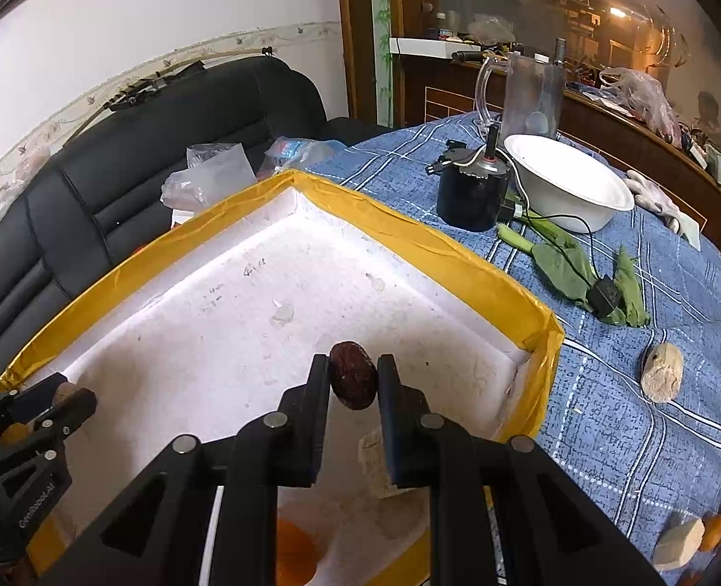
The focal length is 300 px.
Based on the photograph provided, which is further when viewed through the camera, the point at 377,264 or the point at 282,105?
the point at 282,105

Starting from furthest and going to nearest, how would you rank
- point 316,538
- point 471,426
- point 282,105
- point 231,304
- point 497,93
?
point 282,105
point 497,93
point 231,304
point 471,426
point 316,538

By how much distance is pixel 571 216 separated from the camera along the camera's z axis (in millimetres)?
192

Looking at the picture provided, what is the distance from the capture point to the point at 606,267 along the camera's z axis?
20.2cm

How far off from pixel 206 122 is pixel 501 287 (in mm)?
927

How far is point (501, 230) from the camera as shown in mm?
218

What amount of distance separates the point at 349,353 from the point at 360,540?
0.290 ft

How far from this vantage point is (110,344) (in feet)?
0.527

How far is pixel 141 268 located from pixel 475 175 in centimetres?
24.9

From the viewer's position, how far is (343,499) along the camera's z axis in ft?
0.373

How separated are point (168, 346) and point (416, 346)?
0.512 ft

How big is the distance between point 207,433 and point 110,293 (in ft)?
0.396

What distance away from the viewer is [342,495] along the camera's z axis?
0.377 feet

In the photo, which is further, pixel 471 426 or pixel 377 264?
pixel 377 264

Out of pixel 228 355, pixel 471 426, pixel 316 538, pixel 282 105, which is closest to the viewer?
pixel 316 538

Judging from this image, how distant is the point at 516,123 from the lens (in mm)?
292

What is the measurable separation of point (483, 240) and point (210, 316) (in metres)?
0.208

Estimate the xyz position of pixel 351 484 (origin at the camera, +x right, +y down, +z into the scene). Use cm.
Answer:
(-0.3, 8.9, 11.8)

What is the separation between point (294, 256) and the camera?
0.214m

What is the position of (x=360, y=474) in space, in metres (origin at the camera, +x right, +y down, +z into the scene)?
(0.000, 0.085, 0.122)

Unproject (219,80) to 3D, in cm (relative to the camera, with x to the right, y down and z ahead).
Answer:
(-43.6, -66.4, 68.3)

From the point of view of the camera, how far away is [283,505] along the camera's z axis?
0.110m

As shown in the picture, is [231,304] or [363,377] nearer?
[363,377]
